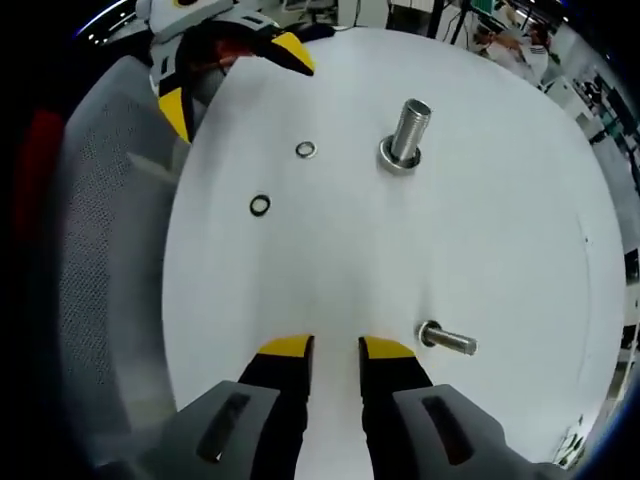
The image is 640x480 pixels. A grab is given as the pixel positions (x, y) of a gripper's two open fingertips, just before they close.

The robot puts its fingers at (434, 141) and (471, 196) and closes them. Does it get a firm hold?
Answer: No

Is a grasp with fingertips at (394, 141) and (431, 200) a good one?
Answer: No

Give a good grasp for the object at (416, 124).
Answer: [[374, 121], [439, 152]]

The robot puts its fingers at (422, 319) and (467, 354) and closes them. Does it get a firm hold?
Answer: Yes

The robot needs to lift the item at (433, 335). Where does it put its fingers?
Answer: [[438, 363], [458, 317]]

